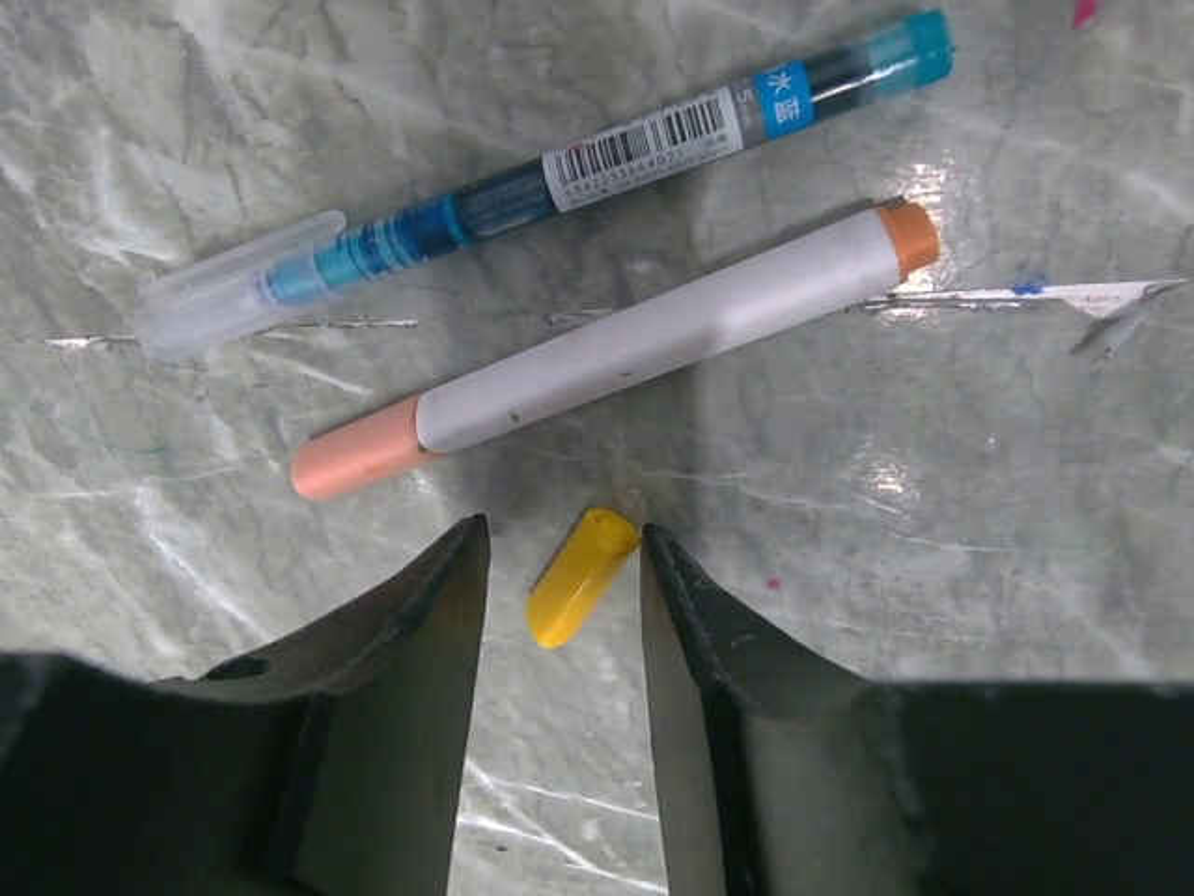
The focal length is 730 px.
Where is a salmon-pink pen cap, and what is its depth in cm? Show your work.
Location: (370, 448)
Edge pixels: (348, 426), (372, 482)
Span in the image = sqrt((372 - 348)^2 + (482 - 426)^2) = 61 px
Real span ≈ 1.2 cm
Depth = focal length * real span / span in the image = 730 * 1.2 / 61 = 14.4 cm
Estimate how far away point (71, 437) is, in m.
0.16
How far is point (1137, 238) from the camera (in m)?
0.12
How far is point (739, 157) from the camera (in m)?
0.12
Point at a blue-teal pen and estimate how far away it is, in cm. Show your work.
Location: (291, 271)
Edge pixels: (135, 330), (949, 29)
Span in the image = sqrt((949 - 135)^2 + (330 - 29)^2) = 868 px
Real span ≈ 14.5 cm
Depth = focal length * real span / span in the image = 730 * 14.5 / 868 = 12.2 cm
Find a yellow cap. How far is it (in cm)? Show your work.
Location: (603, 540)
Edge pixels: (553, 561), (601, 594)
Span in the image = sqrt((601 - 553)^2 + (594 - 561)^2) = 58 px
Real span ≈ 1.2 cm
Depth = focal length * real span / span in the image = 730 * 1.2 / 58 = 15.1 cm
